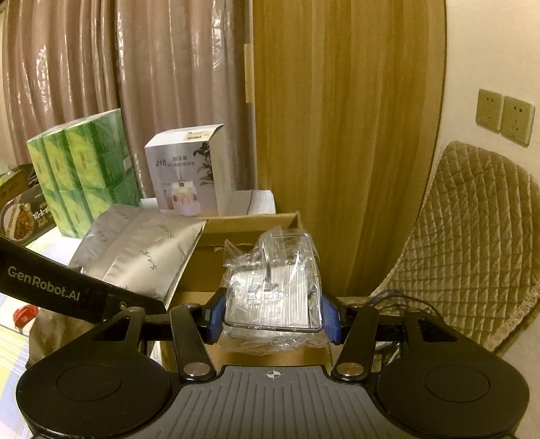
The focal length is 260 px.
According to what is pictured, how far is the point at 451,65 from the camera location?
1.558ft

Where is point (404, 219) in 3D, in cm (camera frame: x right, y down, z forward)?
(42.1, -0.3, 74.6)

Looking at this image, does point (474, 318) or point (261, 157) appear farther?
point (261, 157)

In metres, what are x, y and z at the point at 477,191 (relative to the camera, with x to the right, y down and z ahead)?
(0.433, -0.064, 0.420)

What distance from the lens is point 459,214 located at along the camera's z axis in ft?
1.56

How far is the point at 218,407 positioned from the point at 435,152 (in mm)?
794

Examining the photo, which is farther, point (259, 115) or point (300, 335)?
point (259, 115)

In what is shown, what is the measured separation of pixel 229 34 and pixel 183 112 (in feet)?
1.60

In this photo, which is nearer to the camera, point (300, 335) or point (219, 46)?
point (300, 335)

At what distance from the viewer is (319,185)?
26.16 inches

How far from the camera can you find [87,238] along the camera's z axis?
0.15 metres

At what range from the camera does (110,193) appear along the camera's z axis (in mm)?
427

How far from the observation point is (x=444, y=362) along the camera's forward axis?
0.05 m

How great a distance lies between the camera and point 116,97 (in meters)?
1.15

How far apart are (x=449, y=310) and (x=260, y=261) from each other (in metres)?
0.55

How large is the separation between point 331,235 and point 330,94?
0.40 meters

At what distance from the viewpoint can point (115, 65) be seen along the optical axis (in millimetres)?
1075
